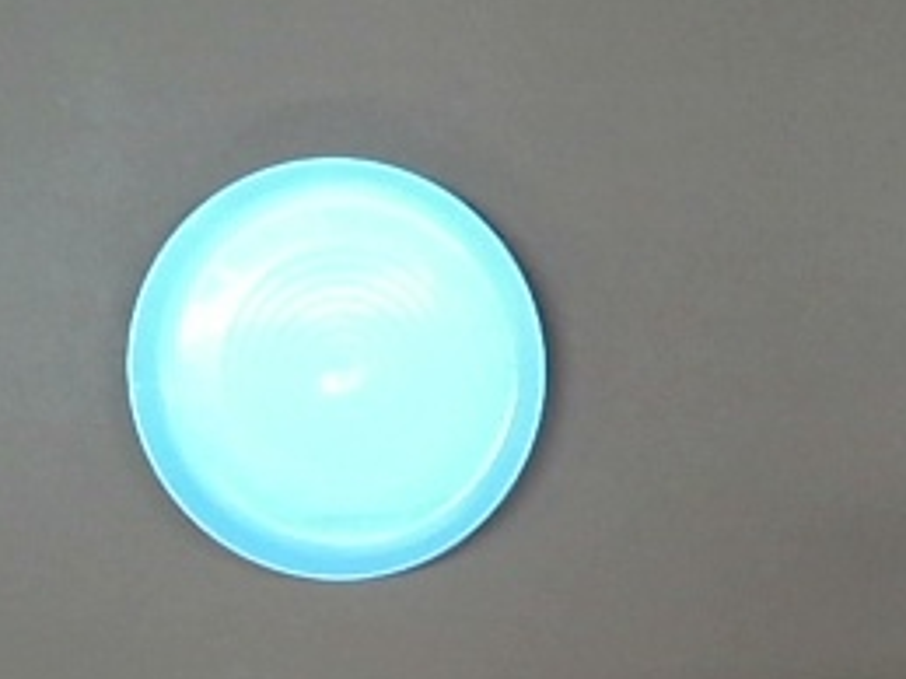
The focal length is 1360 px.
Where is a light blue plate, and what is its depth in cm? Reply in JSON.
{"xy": [337, 330], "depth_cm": 60.7}
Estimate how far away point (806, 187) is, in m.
0.607
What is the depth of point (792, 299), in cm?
61.3
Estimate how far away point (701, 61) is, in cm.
60.1
